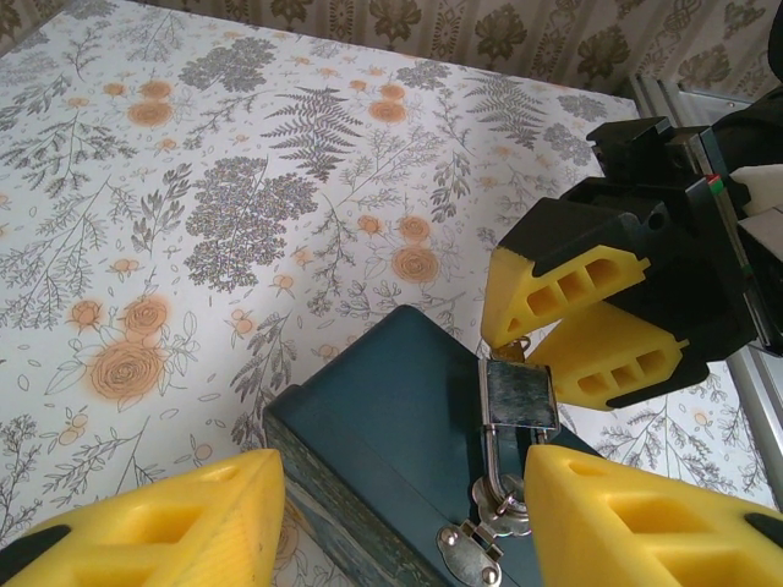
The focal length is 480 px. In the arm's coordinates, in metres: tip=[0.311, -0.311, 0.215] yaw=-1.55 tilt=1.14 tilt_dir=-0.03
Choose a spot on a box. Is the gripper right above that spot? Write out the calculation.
Box: at (368, 417)
Going straight down, the gripper lands at: (376, 553)
Offset right in the picture: about -0.004 m
Offset up in the picture: about 0.042 m
Picture right, in the arm's axes = (cos(yaw), sin(yaw)) = (cos(-1.55), sin(-1.55)) = (0.021, -1.000)
Picture up, in the arm's axes = (-sin(yaw), cos(yaw)) = (1.000, 0.021)
Move = offset right * picture right + offset up * picture up = -0.004 * (0.021, -1.000) + 0.042 * (1.000, 0.021) = (0.042, 0.005) m
New position = tip + move = (0.311, -0.311) + (0.042, 0.005) = (0.353, -0.306) m
Length of the move = sqrt(0.042^2 + 0.005^2) = 0.042 m
Lined up (within 0.02 m)? 0.042 >= 0.02, so no
